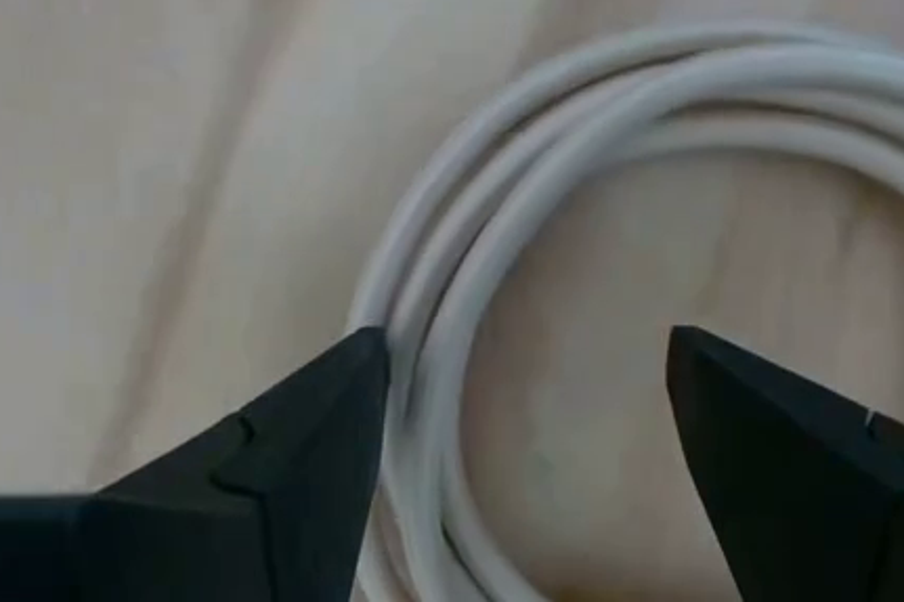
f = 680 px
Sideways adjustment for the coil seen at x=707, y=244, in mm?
36 mm right

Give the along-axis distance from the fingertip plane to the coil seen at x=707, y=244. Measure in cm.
about 2.2 cm

